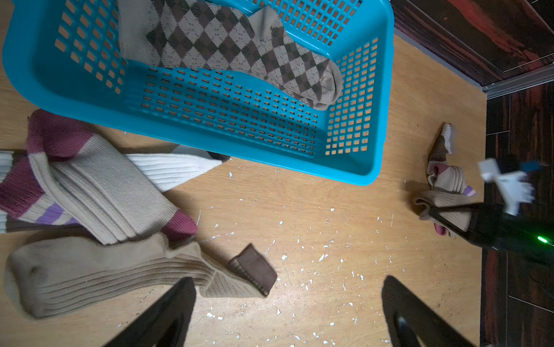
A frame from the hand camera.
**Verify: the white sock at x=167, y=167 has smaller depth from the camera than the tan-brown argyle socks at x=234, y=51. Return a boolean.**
true

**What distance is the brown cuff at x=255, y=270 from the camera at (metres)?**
0.296 metres

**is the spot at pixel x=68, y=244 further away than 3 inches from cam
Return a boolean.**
true

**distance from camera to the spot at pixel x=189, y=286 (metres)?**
0.090 metres

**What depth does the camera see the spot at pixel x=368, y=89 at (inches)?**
11.5 inches

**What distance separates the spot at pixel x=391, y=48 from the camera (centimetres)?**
28.1 centimetres

